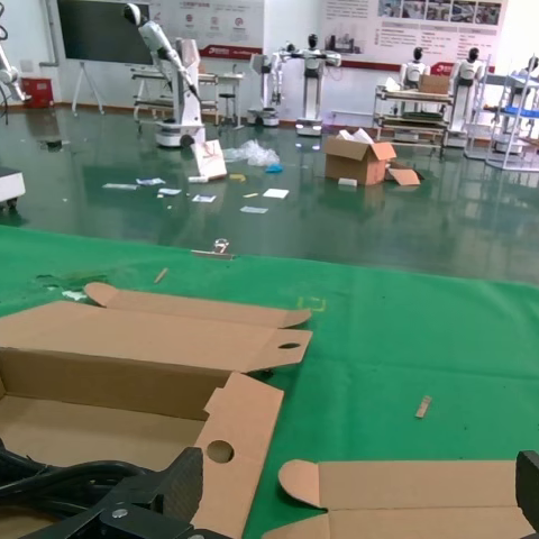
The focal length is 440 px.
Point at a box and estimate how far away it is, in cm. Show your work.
Location: (432, 83)
Opposite edges: (419, 84), (449, 84)
Apparent size = 449 - 419 = 30 px
Physical size ~ 35.0 cm
Depth = focal length * physical size / apparent size = 440 * 35.0 / 30 = 513.3 cm
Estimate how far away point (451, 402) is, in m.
0.46
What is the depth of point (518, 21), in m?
4.95
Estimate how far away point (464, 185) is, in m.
4.21
